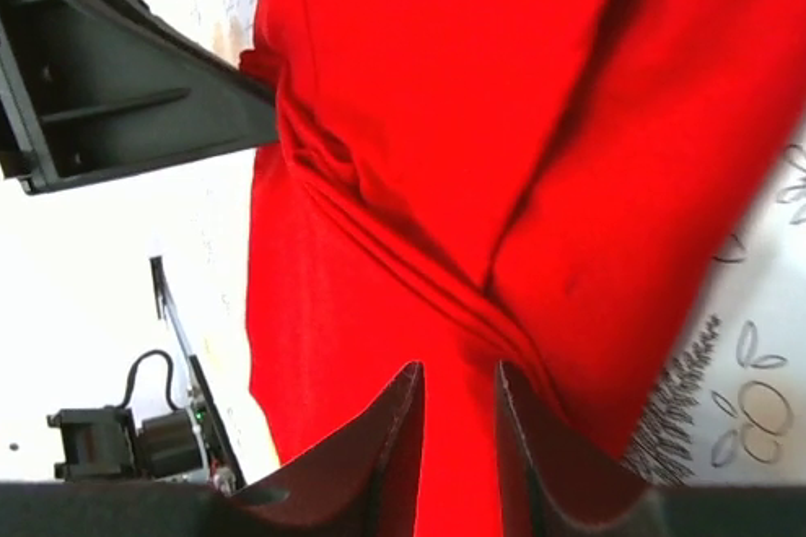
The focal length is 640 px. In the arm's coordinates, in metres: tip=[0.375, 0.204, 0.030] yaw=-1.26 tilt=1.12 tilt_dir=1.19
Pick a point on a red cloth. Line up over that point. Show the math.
Red cloth: pixel (541, 100)
Where the gripper would land: (485, 369)
Gap right in the image ≈ 0.020 m
Gap up in the image ≈ 0.062 m
Image right, in the arm's axes = (cos(yaw), sin(yaw)) = (cos(-1.26), sin(-1.26)) = (0.306, -0.952)
Image up, in the arm's axes = (-sin(yaw), cos(yaw)) = (0.952, 0.306)
Move = gap right × image right + gap up × image up = 0.020 × (0.306, -0.952) + 0.062 × (0.952, 0.306) = (0.065, 0.000) m
New position = tip + move = (0.375, 0.204) + (0.065, 0.000) = (0.440, 0.204) m
Distance to move = √(0.065² + 0.000²) = 0.065 m
Lined up already (within 0.02 m)? 0.065 ≥ 0.02, so no
